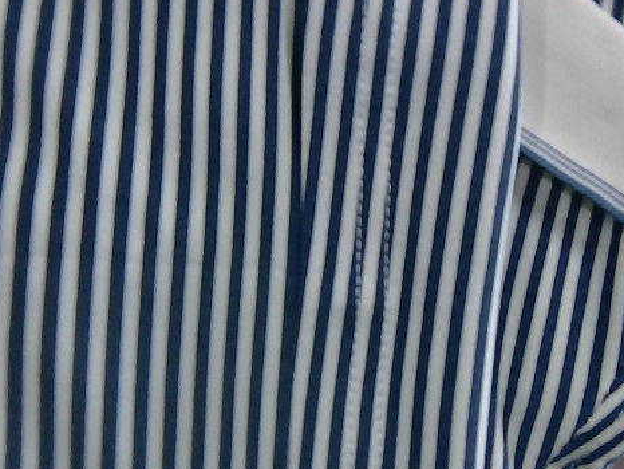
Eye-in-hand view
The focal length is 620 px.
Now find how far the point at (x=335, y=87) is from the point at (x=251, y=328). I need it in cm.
5.6cm
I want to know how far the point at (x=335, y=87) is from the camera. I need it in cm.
13.5cm
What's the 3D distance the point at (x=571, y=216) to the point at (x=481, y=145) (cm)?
3.2cm
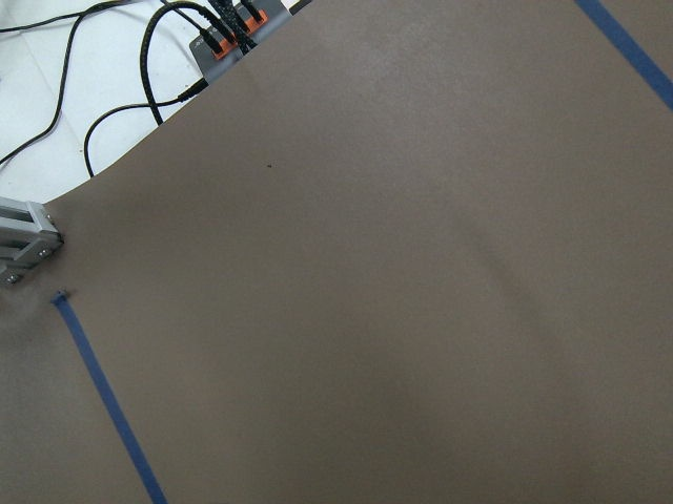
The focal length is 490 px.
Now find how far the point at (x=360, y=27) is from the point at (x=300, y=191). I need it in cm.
11.7cm
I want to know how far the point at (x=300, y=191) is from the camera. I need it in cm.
32.2cm
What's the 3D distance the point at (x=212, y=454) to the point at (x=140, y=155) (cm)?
21.5cm
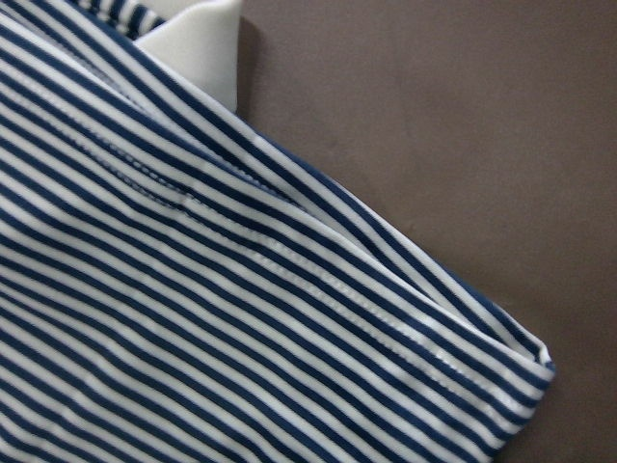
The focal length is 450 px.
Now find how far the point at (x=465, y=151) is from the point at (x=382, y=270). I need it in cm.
4.7cm
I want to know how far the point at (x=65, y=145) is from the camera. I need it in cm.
13.7cm
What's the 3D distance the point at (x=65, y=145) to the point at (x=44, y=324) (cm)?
5.8cm
